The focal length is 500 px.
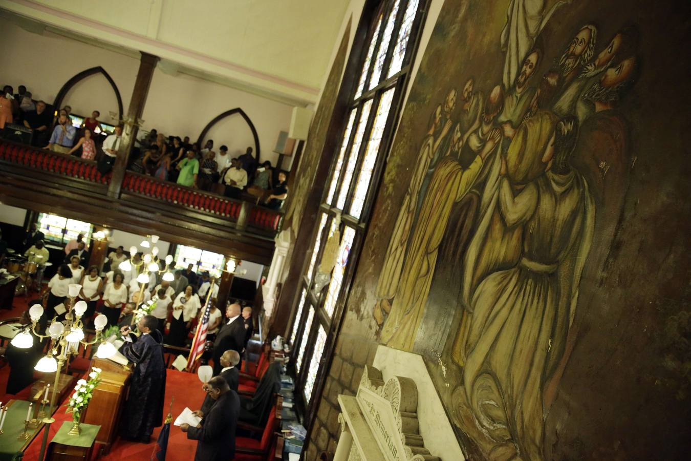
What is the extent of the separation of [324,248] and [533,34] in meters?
5.56

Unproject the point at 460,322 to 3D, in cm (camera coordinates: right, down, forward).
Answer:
(65, 52, 278)

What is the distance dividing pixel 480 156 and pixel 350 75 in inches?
285

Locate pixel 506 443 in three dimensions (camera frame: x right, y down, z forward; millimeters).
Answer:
(690, 911, 2125)

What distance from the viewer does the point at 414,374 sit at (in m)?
3.17

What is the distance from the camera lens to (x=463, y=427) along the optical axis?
2447 mm

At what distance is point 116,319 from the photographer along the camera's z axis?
34.1 feet

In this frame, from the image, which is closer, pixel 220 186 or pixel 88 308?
pixel 88 308

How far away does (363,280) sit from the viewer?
5.12m

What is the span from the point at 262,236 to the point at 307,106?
4.55m

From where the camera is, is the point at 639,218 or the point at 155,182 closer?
the point at 639,218

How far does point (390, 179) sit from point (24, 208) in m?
10.7

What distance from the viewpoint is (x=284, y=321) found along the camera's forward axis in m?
9.63

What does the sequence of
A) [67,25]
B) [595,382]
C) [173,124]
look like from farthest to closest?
[173,124] → [67,25] → [595,382]

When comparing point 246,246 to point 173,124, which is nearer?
point 246,246

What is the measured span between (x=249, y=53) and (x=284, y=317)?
727 cm

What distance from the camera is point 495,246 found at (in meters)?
2.61

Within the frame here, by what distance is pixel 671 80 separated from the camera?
5.83ft

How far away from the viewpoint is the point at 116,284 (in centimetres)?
1029

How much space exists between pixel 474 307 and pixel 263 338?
8.45 meters

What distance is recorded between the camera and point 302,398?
6.83 m

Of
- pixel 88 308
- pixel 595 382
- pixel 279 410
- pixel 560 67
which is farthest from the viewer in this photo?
pixel 88 308

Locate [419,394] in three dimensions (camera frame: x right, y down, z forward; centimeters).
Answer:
(44, 98, 296)
